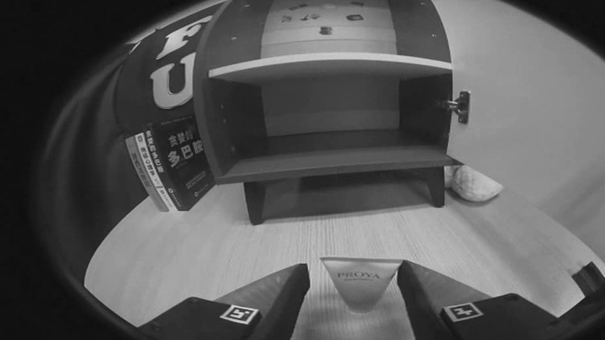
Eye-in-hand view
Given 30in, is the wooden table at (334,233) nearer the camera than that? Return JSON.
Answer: {"result": true}
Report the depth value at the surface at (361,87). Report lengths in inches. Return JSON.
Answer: {"result_in": 22.6}
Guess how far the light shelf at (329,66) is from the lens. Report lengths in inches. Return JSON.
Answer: {"result_in": 13.9}
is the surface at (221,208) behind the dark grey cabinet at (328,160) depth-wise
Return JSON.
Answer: {"result": true}
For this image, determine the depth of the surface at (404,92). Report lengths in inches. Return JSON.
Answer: {"result_in": 20.8}
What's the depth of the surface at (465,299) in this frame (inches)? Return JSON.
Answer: {"result_in": 2.5}
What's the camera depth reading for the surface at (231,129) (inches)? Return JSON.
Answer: {"result_in": 16.1}
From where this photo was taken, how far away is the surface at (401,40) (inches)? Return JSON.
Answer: {"result_in": 17.4}
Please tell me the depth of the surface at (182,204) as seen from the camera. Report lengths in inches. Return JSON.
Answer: {"result_in": 19.5}
